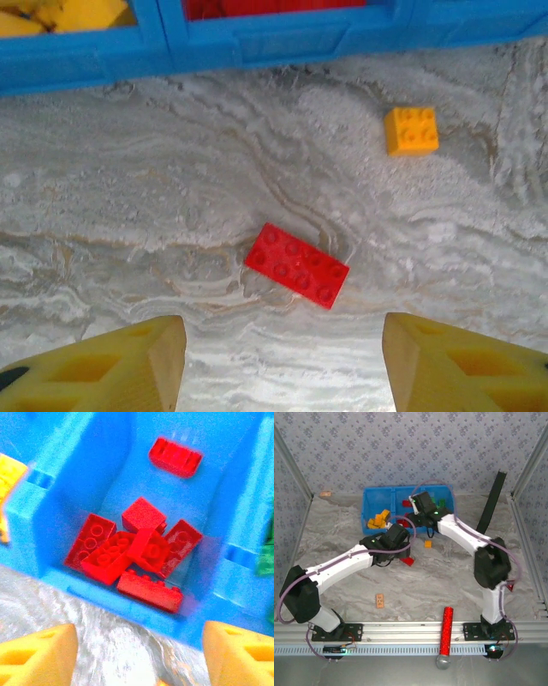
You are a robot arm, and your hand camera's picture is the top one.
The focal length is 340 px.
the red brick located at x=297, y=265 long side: 6.4 cm
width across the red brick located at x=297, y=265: 3.1 cm
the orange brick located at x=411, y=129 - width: 3.8 cm
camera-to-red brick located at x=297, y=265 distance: 21.8 cm
